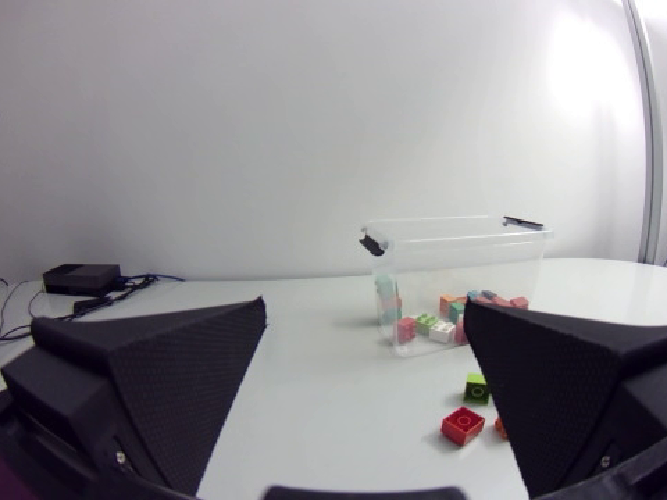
Query: Of the surface at (149,174) and the surface at (606,247), which has the smaller depth?
Result: The surface at (149,174)
Query: What's the distance from my viewpoint to the surface at (492,425)? Answer in inches.
Result: 10.6 inches
Query: I'd like the distance from the camera to the surface at (524,29). Answer in inches.
Result: 27.3 inches
Query: Which sits closer to the camera, the surface at (318,392) or the surface at (367,479), in this frame?
Result: The surface at (367,479)
Query: depth of the surface at (306,153)
Answer in inches.
Result: 29.5 inches
